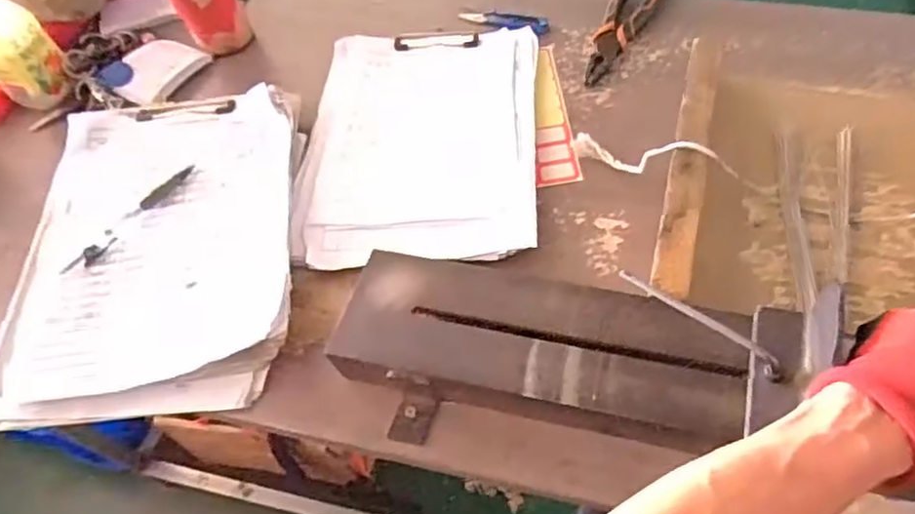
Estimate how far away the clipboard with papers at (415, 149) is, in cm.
68.7
